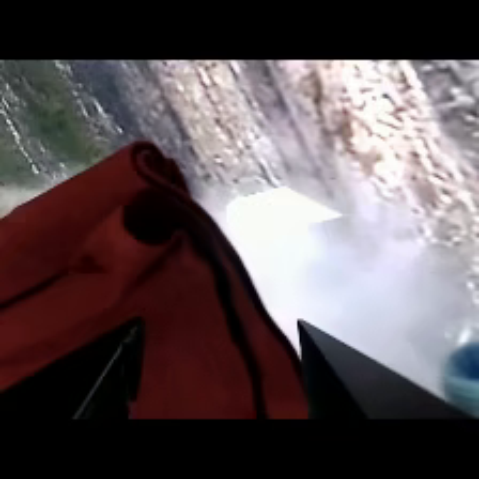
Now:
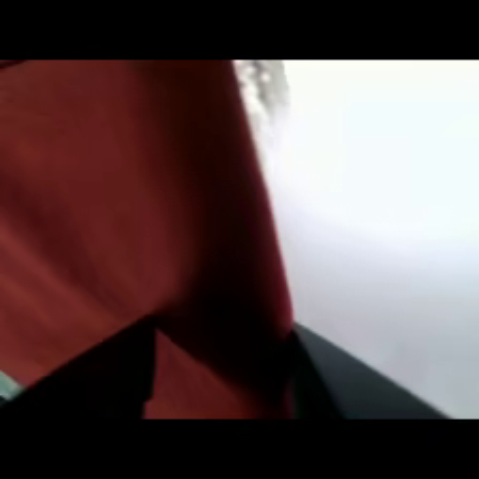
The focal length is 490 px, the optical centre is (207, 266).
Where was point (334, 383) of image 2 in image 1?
on the gripper
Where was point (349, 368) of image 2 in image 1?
on the gripper
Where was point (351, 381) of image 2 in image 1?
on the gripper
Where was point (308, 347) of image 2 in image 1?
on the gripper
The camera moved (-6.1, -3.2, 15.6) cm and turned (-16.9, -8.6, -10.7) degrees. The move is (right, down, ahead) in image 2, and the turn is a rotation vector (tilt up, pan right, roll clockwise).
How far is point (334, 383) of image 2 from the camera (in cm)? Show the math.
In image 1: it moves with the camera, so can't triangulate
Estimated depth ≈ 11.8 cm
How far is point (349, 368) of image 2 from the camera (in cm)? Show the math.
In image 1: it moves with the camera, so can't triangulate
Estimated depth ≈ 12.3 cm
